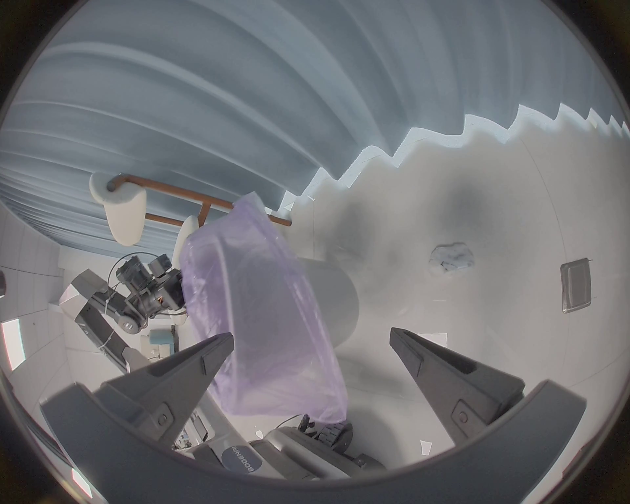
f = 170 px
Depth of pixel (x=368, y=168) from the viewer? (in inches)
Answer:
22.5 in or so.
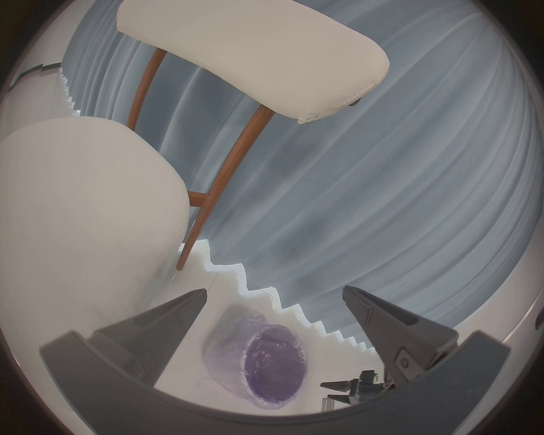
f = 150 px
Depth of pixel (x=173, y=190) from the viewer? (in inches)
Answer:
7.4 in or so.
